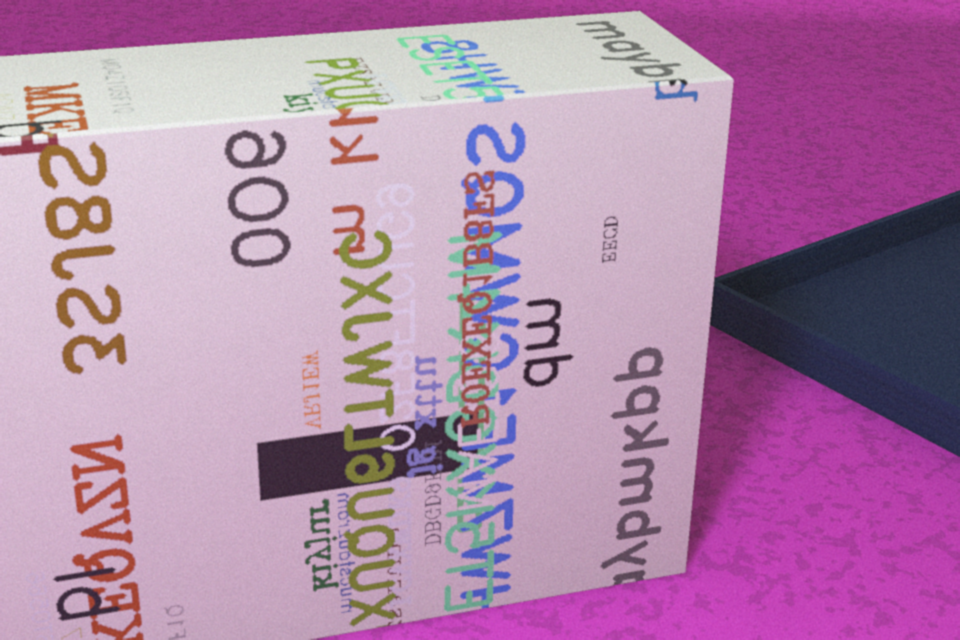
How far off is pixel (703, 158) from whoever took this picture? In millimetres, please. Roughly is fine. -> Around 391 mm.
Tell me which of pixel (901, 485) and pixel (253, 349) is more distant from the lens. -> Pixel (901, 485) is the more distant one.
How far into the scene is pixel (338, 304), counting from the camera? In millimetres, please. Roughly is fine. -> Maybe 379 mm.
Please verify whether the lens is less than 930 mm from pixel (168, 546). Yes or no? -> yes
